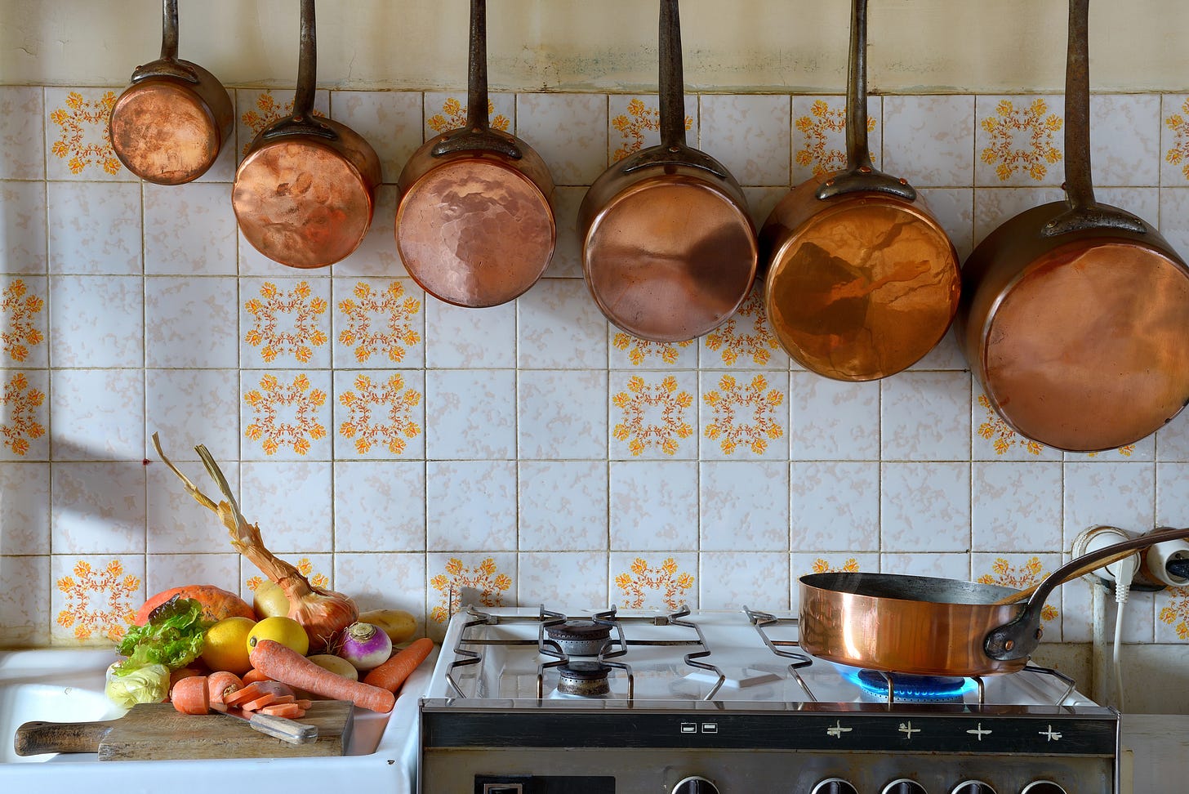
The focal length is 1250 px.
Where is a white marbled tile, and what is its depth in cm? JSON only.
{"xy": [98, 508], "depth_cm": 136.9}
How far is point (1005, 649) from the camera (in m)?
1.09
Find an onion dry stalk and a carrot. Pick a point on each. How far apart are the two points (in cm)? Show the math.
Onion dry stalk: pixel (283, 573), depth ≈ 128.7 cm
Carrot: pixel (317, 676), depth ≈ 117.4 cm
Gap in the image plane ≈ 10.1 cm
Depth gap = 128.7 - 117.4 = 11.3 cm
Distance = sqrt(gap in the image plane^2 + depth gap^2) = sqrt(10.1^2 + 11.3^2) = 15.2 cm
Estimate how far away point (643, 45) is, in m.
1.38
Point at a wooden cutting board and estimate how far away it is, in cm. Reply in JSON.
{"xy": [187, 736], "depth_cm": 109.0}
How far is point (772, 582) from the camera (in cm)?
139.3
